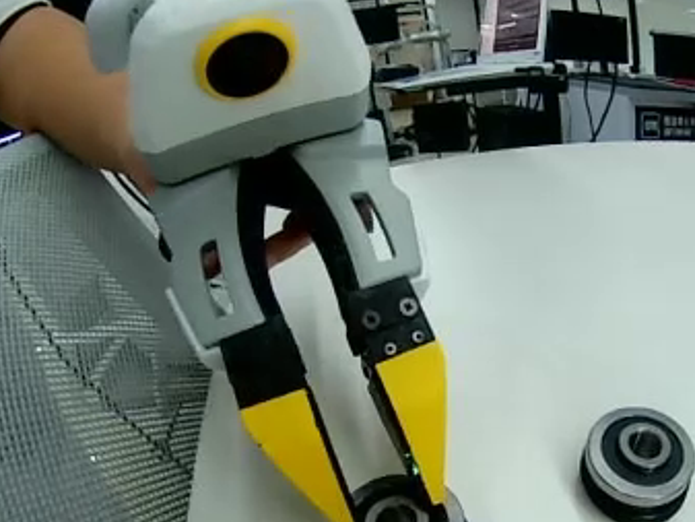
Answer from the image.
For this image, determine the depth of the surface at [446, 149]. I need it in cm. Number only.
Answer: 341
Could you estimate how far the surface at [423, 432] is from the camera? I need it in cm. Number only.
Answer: 12
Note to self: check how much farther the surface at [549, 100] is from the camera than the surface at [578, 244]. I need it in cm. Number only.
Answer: 49
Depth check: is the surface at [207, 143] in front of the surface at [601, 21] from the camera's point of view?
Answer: yes
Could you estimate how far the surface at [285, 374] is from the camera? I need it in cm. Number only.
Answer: 12
